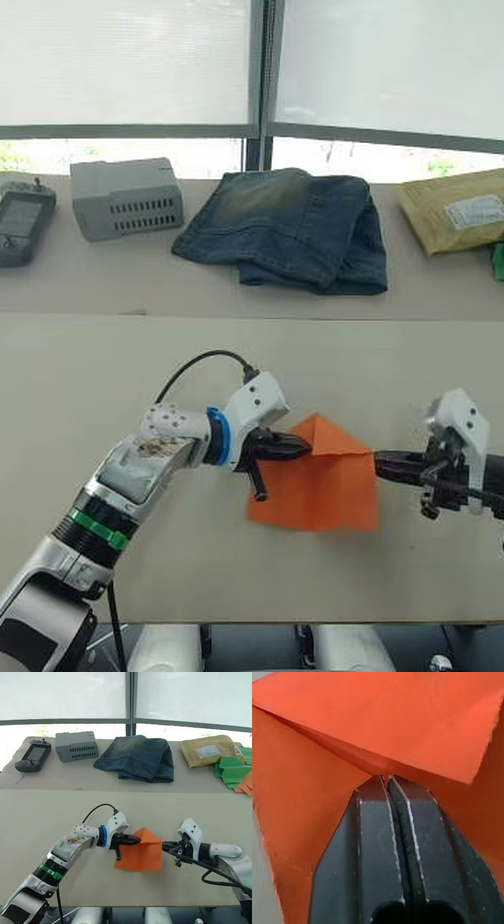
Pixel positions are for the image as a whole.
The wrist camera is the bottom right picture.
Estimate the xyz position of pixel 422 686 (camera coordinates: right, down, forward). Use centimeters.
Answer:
(1.2, -3.0, 10.4)

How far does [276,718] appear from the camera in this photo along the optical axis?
103 millimetres

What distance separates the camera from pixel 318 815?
0.306 feet

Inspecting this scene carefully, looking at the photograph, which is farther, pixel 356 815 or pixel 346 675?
pixel 346 675

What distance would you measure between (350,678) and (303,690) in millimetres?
13

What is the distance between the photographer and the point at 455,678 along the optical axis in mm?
102

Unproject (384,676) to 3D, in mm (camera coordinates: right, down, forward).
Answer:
(2, -34, 106)

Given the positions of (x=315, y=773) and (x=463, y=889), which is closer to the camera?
(x=463, y=889)

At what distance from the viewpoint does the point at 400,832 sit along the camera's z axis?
70 mm

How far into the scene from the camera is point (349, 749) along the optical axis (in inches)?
4.06

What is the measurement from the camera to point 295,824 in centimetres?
9.2

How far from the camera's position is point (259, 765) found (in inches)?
3.87

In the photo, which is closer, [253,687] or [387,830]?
[387,830]

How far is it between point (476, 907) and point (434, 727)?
5.3cm

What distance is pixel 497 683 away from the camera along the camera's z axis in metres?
0.100

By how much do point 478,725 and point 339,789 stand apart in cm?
3.9
